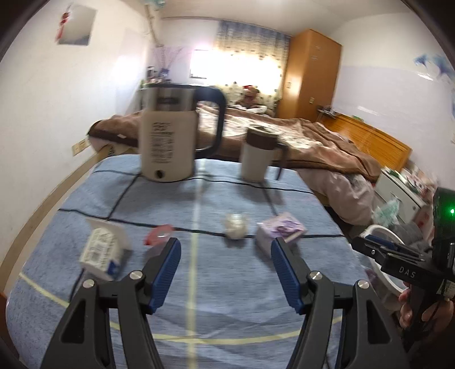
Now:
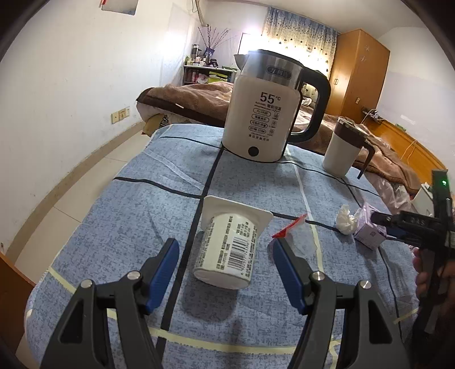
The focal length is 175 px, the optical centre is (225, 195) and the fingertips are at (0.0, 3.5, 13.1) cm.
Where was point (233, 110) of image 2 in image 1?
[141, 141]
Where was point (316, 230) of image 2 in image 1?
[198, 238]
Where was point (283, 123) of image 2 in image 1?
[181, 144]
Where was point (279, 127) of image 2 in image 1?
[178, 149]
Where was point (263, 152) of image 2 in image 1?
[169, 173]
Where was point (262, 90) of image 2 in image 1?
[155, 121]
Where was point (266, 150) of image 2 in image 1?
[171, 171]
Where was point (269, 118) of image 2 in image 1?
[164, 143]
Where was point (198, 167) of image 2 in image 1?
[112, 195]
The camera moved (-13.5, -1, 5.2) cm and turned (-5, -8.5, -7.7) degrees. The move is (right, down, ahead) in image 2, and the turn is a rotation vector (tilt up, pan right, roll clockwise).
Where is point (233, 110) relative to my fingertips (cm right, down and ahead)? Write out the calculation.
Match in image 1: (141, 141)
Lens distortion: too large to triangulate
Estimated depth: about 30.8 cm
Right of the camera: about 1.6 cm
Down from the camera: about -16.3 cm
Offset = (right, down, depth) - fingertips = (1.6, -16.3, 30.8) - (0.0, 3.5, 13.1) = (1.6, -19.8, 17.7) cm
Between the fingers? no
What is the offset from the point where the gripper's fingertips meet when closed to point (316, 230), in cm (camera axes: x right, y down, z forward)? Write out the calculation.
Match in image 1: (198, 238)
Lens distortion: too large to triangulate
Estimated depth: about 21.4 cm
Right of the camera: about 12.6 cm
Down from the camera: about 4.9 cm
Offset = (right, down, depth) - fingertips = (12.6, 4.9, 21.4) - (0.0, 3.5, 13.1) = (12.6, 1.4, 8.3) cm
Between the fingers? no
